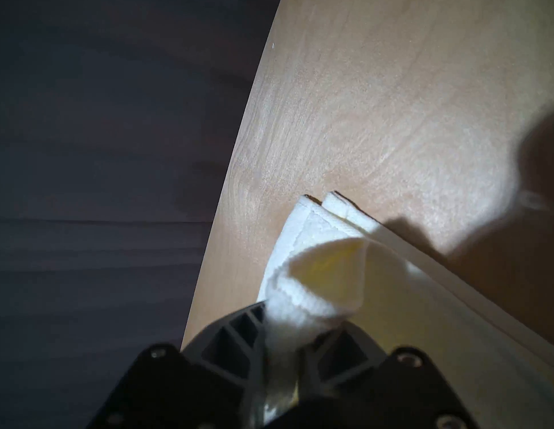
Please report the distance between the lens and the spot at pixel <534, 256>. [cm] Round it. about 9 cm
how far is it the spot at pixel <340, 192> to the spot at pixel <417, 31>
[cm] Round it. about 9 cm
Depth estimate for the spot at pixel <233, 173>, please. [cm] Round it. about 25 cm
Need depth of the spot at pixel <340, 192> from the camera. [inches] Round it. about 6 in
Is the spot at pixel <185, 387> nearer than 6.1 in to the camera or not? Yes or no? yes
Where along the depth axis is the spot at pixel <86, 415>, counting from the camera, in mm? about 1048 mm
